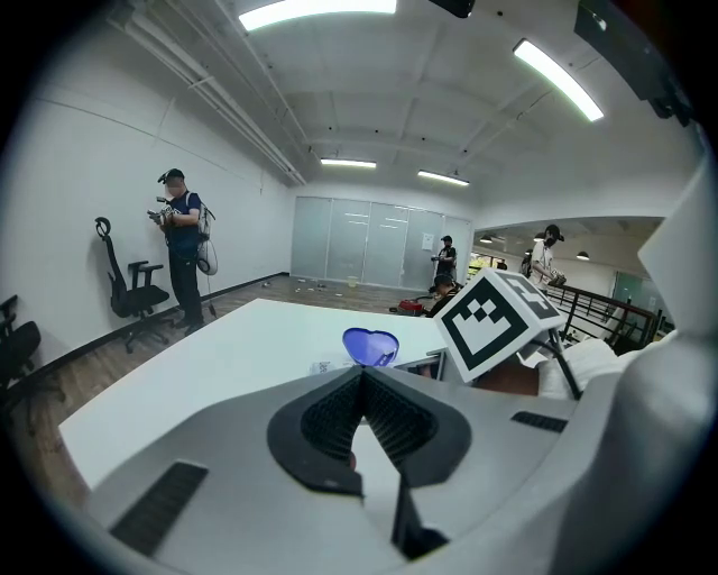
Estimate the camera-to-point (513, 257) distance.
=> 14.4 feet
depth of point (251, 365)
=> 0.8 feet
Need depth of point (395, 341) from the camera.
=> 1.0 feet
